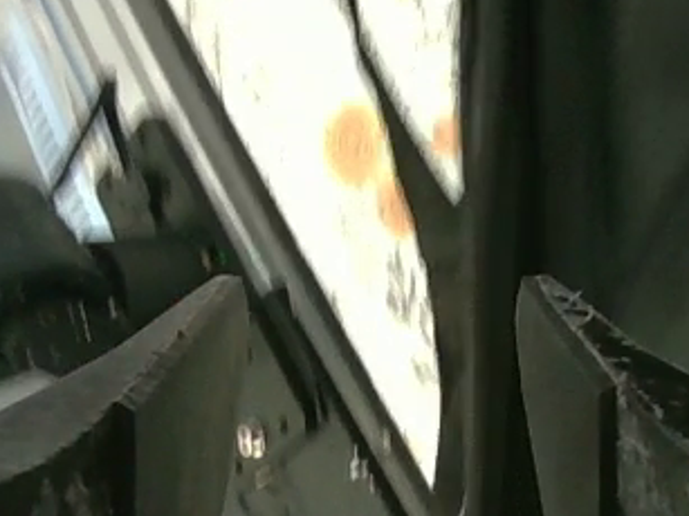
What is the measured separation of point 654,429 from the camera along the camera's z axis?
0.084 metres

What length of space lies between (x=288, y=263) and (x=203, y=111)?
0.099 metres

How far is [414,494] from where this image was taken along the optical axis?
387mm

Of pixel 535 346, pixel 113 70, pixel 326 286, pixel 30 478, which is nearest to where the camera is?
pixel 30 478

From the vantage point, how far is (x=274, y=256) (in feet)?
1.424

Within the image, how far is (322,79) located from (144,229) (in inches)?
5.53

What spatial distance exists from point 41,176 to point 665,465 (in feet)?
1.799

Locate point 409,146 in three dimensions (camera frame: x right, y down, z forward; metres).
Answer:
(0.028, -0.048, 0.376)

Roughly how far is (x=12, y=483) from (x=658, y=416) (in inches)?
2.32

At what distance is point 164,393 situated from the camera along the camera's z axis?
9.8 cm

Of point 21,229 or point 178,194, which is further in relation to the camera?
point 178,194

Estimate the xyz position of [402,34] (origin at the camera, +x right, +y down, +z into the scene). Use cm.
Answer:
(2.5, -9.7, 37.4)

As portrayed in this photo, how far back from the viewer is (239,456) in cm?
44.8

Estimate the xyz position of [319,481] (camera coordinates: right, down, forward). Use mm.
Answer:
(-11, 103, 418)

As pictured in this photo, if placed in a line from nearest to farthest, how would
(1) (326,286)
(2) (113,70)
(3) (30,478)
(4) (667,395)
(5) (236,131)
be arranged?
(3) (30,478), (4) (667,395), (1) (326,286), (5) (236,131), (2) (113,70)

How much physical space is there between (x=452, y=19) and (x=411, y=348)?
0.140 metres

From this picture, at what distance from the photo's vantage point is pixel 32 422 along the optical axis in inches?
3.52

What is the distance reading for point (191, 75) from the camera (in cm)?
46.9

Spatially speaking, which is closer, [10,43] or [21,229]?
[21,229]

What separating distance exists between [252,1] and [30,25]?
21.2 centimetres

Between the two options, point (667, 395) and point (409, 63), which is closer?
point (667, 395)

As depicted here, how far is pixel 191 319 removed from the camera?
0.124 m

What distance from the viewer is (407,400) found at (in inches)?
15.13
